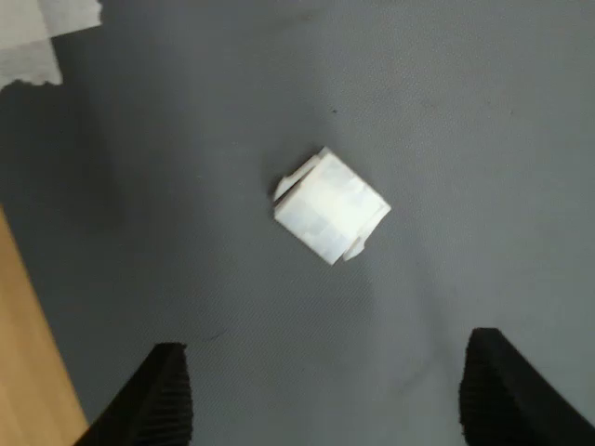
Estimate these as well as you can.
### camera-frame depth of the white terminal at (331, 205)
16.1 cm.

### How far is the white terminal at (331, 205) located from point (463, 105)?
5.0 cm.

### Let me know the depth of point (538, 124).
17.1 cm.

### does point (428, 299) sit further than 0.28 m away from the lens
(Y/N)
N.

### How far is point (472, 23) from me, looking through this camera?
16.2 cm.

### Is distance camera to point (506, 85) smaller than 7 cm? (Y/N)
N.

